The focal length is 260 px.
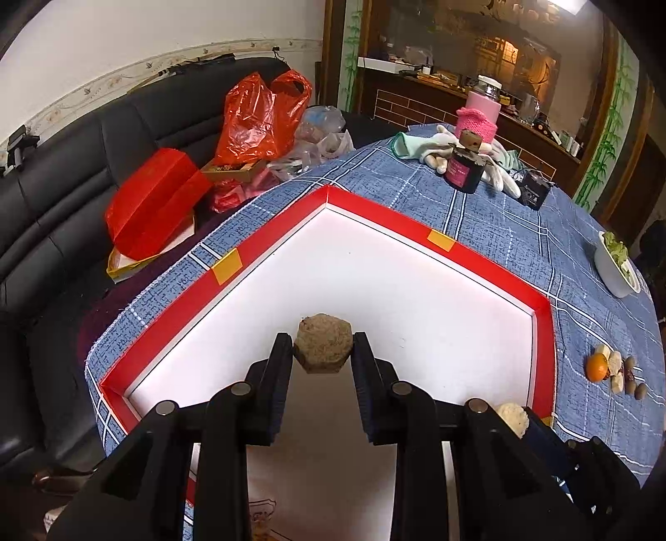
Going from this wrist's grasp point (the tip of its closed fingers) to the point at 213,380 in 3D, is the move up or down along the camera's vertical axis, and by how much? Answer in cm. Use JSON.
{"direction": "down", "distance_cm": 3.2}

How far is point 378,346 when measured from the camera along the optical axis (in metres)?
0.167

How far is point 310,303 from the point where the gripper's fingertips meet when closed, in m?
0.057

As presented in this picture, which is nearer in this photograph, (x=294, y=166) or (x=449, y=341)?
(x=449, y=341)

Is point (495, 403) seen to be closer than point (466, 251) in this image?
Yes

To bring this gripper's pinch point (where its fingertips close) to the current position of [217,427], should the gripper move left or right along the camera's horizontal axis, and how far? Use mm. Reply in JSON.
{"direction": "left", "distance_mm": 29}

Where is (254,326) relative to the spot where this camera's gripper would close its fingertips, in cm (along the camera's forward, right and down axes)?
(3.8, -4.5, 0.1)

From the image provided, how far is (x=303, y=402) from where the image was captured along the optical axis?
13.8cm

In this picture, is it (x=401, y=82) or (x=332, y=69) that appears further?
(x=332, y=69)

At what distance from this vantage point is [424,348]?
16.7 cm

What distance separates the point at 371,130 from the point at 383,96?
296 millimetres

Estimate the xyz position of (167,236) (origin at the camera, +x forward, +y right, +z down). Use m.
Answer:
(0.625, -0.430, -0.103)

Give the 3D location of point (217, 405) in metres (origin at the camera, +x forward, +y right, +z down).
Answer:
(0.068, -0.032, 0.042)

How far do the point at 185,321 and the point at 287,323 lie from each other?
0.071 m

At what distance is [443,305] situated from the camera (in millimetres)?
193

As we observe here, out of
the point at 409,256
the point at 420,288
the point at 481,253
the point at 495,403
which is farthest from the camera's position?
the point at 481,253

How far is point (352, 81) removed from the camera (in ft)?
4.077

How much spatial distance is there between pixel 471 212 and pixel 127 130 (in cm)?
100.1

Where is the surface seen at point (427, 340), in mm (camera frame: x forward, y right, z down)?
(171, 78, 49)

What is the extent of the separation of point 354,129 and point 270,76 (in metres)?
0.499

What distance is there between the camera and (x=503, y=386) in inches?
5.73

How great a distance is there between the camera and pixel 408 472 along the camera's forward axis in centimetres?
4.5

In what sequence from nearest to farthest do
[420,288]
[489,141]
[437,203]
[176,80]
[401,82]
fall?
[420,288], [437,203], [489,141], [176,80], [401,82]

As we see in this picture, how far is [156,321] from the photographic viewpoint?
131mm

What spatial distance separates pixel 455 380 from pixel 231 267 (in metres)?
0.179

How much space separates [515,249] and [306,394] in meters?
0.280

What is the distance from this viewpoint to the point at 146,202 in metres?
0.528
